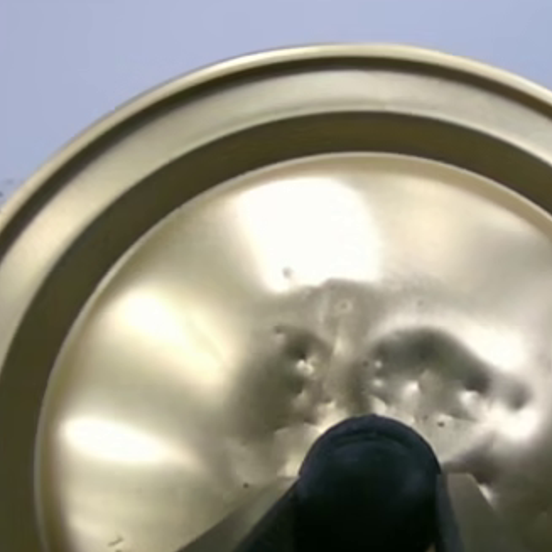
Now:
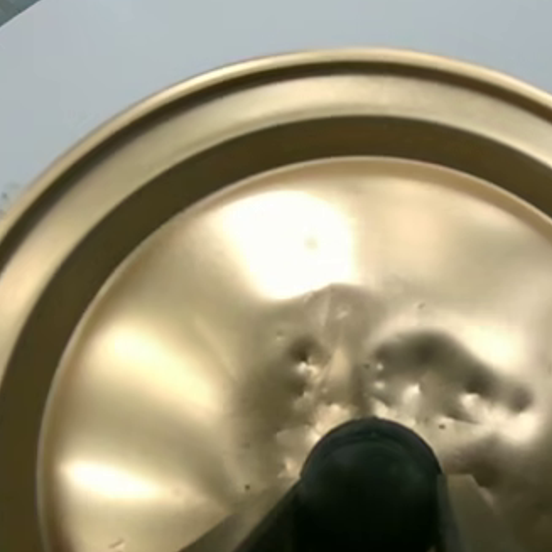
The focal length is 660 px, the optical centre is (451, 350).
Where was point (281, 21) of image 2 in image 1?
out of view
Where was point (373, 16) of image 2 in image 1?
out of view
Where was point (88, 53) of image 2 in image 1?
out of view
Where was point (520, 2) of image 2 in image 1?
out of view
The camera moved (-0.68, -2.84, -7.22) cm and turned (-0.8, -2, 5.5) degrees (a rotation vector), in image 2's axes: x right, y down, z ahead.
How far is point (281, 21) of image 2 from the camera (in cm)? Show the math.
Same point in image 1: out of view, so can't triangulate
Estimated depth ≈ 43.3 cm
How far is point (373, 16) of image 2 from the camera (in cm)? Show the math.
Same point in image 1: out of view, so can't triangulate
Estimated depth ≈ 43.3 cm
